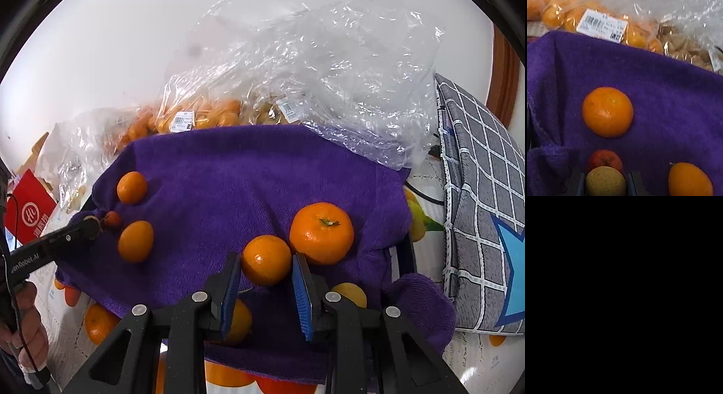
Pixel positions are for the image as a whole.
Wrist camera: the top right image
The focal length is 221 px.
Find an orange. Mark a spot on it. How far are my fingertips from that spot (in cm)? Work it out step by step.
Where the fingertips would meet: at (604, 179), depth ≈ 13.1 cm
Orange: at (608, 112), depth ≈ 16.1 cm
Forward = object depth − fingertip depth = 16.1 − 13.1 = 3.0 cm
Right of the fingertips ≈ 0.3 cm
Down from the fingertips ≈ -4.1 cm
Straight-line distance = √(forward² + right² + down²) = √(3.0² + 0.3² + (-4.1)²) = 5.1 cm
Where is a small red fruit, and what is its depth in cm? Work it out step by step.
Pixel: (605, 159)
Edge pixels: (588, 159), (622, 161)
Size in pixels = √((622 − 588)² + (161 − 159)²) = 34 px
Actual size ≈ 2.2 cm
Depth = focal length × actual size ÷ size in pixels = 221 × 2.2 ÷ 34 = 14.3 cm
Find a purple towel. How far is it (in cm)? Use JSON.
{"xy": [681, 116], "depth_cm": 22.7}
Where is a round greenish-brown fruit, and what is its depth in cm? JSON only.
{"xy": [605, 190], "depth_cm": 10.8}
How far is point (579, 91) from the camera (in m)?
0.20
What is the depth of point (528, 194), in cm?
10.2
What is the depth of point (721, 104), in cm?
26.6
